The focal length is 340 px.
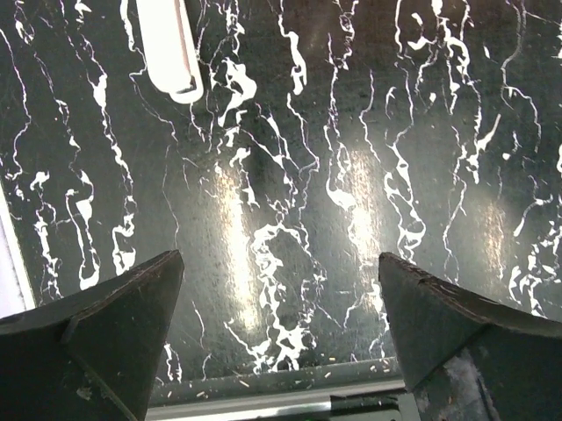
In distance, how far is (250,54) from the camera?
0.299 m

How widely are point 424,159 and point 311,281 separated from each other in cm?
15.9

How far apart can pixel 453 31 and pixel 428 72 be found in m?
0.040

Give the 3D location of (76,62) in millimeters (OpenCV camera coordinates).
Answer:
(-182, -134, 299)

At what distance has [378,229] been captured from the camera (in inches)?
13.00

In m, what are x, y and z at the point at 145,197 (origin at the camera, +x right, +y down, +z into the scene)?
(-0.129, -0.015, 0.323)

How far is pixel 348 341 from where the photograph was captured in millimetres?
353

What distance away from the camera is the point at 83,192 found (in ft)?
1.053

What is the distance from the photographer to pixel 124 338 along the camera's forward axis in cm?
9.5

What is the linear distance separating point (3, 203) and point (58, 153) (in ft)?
0.244

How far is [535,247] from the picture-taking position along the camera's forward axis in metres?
0.335

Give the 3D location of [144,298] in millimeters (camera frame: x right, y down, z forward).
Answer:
(-44, 27, 109)

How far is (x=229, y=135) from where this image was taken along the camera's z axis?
31.3 centimetres

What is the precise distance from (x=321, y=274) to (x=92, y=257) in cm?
22.6

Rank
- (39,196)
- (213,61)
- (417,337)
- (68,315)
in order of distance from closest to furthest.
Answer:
(68,315) < (417,337) < (213,61) < (39,196)

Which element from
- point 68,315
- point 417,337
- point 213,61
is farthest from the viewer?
point 213,61

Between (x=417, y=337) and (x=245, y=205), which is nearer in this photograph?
(x=417, y=337)

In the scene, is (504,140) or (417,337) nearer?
(417,337)

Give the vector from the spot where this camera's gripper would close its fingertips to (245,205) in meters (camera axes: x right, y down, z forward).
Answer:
(-0.033, -0.027, 0.176)

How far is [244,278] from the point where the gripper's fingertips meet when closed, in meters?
0.198

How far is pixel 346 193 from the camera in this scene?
32.3 centimetres

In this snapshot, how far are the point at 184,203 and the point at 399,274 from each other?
245mm

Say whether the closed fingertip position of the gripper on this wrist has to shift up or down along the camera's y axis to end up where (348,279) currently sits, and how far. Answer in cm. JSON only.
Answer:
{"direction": "down", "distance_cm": 4.6}

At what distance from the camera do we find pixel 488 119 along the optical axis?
1.022ft

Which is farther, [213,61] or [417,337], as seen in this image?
[213,61]

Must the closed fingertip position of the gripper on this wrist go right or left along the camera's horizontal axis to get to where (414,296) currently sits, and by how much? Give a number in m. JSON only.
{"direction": "right", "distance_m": 0.044}

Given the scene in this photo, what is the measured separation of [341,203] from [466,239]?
0.425ft
